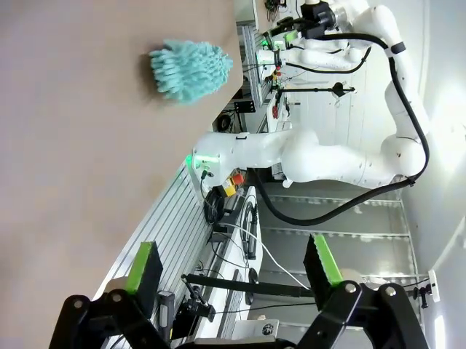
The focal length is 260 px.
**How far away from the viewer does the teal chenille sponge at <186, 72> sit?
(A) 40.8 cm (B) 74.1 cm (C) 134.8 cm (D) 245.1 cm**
A

